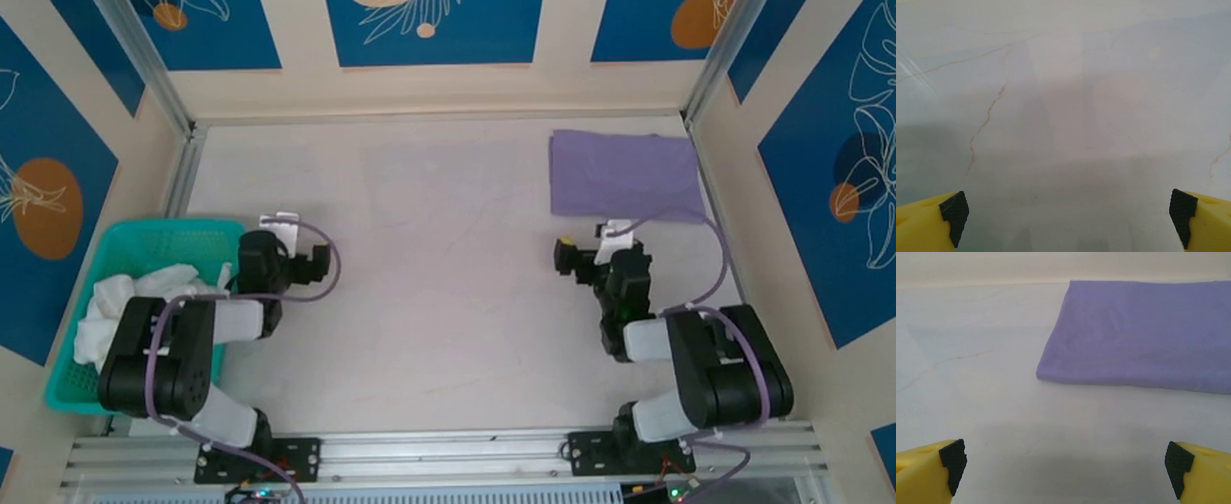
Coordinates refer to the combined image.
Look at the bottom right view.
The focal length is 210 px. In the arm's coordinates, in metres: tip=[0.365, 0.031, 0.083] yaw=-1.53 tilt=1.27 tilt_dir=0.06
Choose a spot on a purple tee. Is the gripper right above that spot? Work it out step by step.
Purple tee: at (1142, 336)
Where the gripper would land: (1070, 497)
Error right in the image ≈ 0.091 m
Error up in the image ≈ 0.172 m
Image right, in the arm's axes = (cos(yaw), sin(yaw)) = (cos(-1.53), sin(-1.53)) = (0.041, -0.999)
Image up, in the arm's axes = (-sin(yaw), cos(yaw)) = (0.999, 0.041)
Move = error right × image right + error up × image up = 0.091 × (0.041, -0.999) + 0.172 × (0.999, 0.041) = (0.176, -0.084) m
New position = tip + move = (0.365, 0.031) + (0.176, -0.084) = (0.541, -0.053) m
Length of the move = √(0.176² + (-0.084)²) = 0.195 m
Lined up (within 0.02 m)? 0.195 ≥ 0.02, so no
